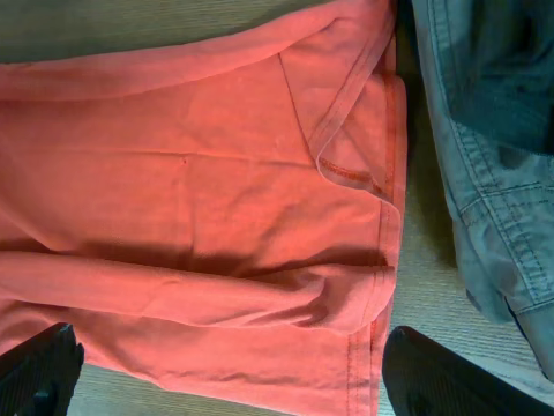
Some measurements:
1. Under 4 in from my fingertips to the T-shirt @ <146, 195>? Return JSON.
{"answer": false}
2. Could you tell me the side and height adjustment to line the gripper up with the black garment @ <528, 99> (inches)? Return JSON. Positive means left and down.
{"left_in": -6.0, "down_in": -1.7}
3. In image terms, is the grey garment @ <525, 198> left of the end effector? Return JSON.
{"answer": false}
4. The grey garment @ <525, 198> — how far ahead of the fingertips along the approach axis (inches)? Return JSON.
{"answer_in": 4.4}
